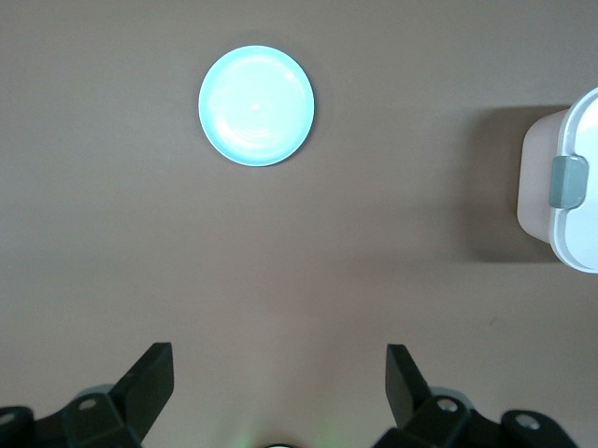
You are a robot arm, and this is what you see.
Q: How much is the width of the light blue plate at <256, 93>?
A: 184mm.
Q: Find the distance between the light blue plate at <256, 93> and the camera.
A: 581mm.
